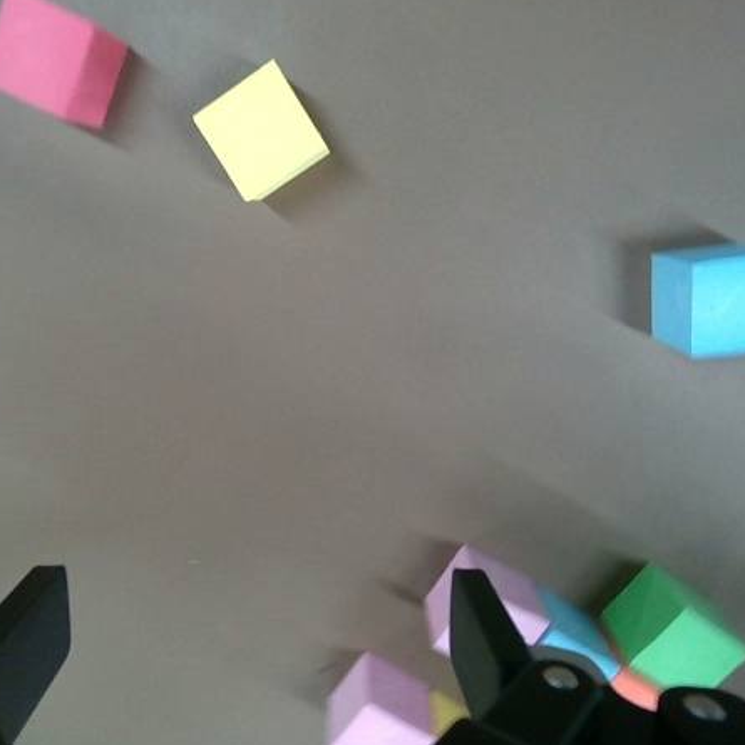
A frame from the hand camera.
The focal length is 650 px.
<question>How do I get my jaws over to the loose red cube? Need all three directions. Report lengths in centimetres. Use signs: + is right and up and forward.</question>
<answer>(-14.2, 23.0, 25.7)</answer>
